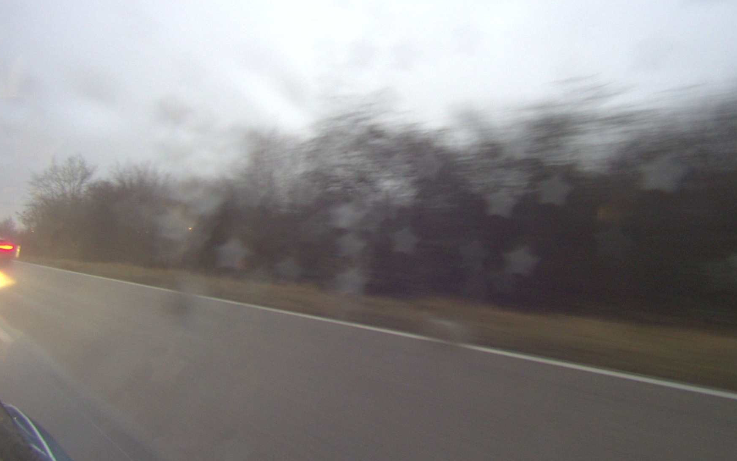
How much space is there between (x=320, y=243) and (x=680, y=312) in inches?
438

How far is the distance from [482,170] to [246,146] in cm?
1146

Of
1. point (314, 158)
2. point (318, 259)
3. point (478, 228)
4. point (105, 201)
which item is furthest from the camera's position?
point (105, 201)

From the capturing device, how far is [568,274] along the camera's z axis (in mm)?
8325

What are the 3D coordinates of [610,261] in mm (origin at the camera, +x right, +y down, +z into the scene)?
(4717, 586, 8125)

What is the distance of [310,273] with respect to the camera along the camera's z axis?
46.4 ft

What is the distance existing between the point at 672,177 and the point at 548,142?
2.84 m

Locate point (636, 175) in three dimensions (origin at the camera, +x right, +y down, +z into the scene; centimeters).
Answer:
(527, -105, 819)

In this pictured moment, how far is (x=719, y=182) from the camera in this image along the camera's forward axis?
7434 millimetres

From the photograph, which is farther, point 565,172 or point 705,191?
point 565,172

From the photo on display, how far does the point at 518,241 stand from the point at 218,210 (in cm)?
1548

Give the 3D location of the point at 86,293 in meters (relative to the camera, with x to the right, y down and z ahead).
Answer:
(-7.56, 1.66, 11.46)

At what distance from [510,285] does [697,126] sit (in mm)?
4668

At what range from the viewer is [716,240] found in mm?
7261

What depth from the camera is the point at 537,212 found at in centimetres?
943

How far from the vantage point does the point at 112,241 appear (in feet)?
104

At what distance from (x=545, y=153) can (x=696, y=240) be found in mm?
3564

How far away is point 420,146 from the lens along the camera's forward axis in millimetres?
13132

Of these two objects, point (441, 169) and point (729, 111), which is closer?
point (729, 111)

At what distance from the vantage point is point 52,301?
1026 cm

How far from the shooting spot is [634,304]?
7.77 meters

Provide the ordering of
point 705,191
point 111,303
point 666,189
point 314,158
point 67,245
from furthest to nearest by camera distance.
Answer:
point 67,245 > point 314,158 > point 111,303 > point 666,189 > point 705,191

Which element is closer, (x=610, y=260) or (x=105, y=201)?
(x=610, y=260)
